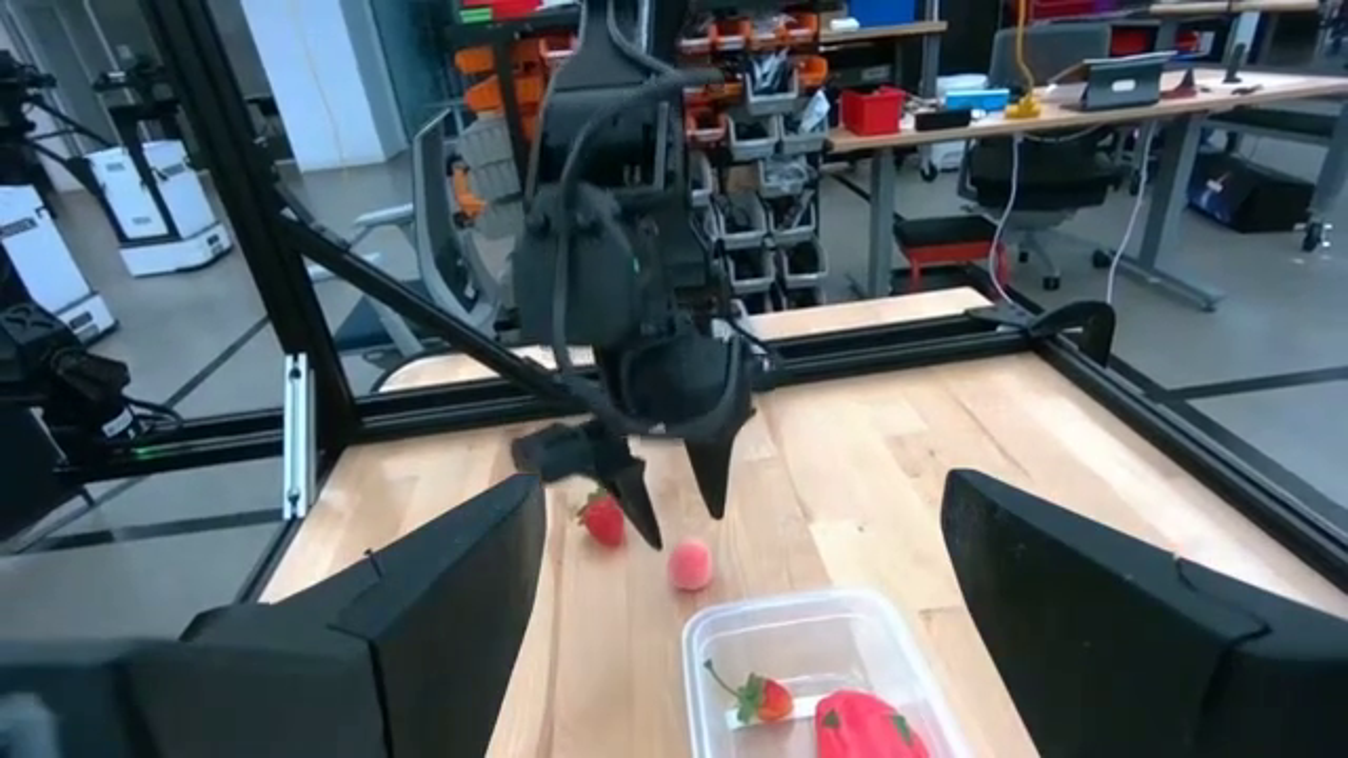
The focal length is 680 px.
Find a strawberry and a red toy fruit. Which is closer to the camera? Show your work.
Strawberry: pixel (605, 527), depth ≈ 51.5 cm
Red toy fruit: pixel (864, 729), depth ≈ 32.0 cm
Comparison: 32.0 < 51.5
Closer: red toy fruit
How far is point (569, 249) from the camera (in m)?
0.311
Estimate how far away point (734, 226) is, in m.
2.295
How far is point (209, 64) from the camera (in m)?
0.520
